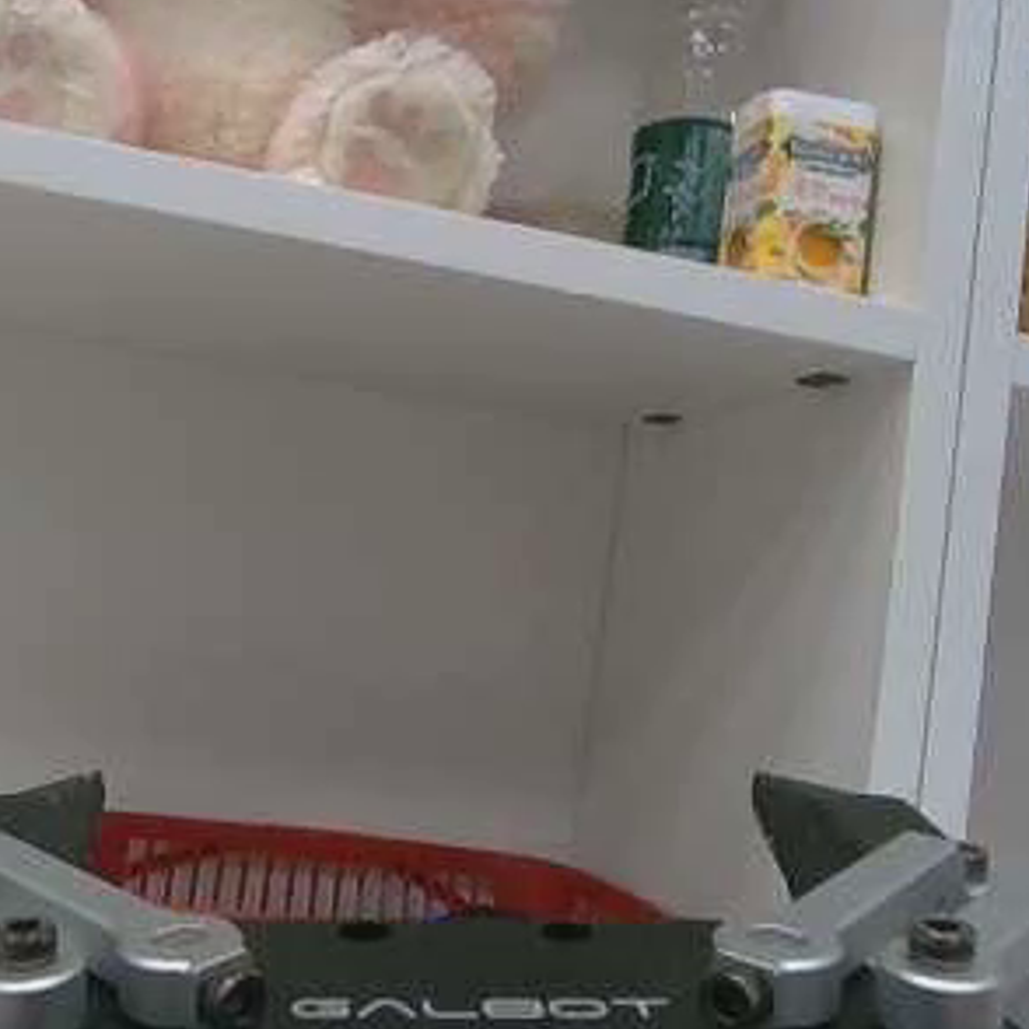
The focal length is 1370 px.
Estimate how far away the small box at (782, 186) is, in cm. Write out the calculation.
True size ~ 4.9 cm
Edge pixels: (731, 180), (874, 198)
Size in the image = sqrt((874 - 731)**2 + (198 - 180)**2) = 144 px
Distance from the camera = focal length * true size / size in the image = 1370 * 4.9 / 144 = 46.6 cm
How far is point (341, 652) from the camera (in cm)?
63.0
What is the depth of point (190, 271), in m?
0.454
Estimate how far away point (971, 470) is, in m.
0.446
